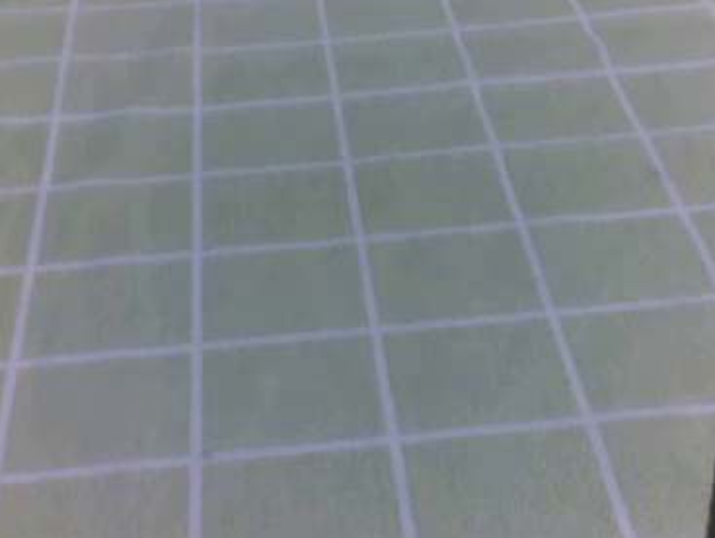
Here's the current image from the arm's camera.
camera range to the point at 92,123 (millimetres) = 399
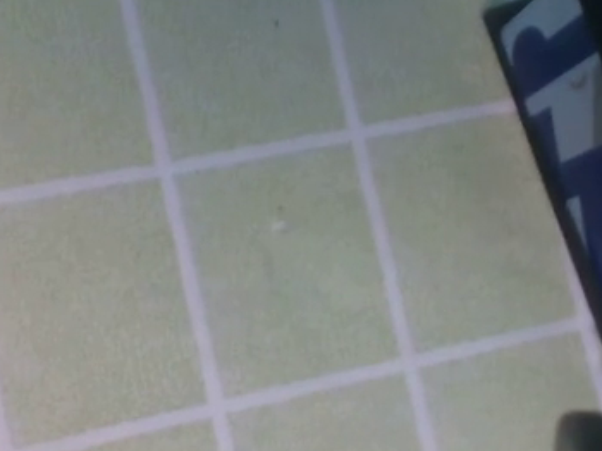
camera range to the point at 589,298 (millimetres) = 217
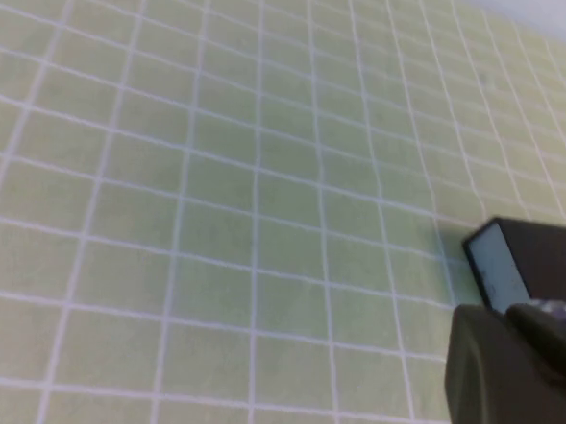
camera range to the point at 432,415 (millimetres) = 326
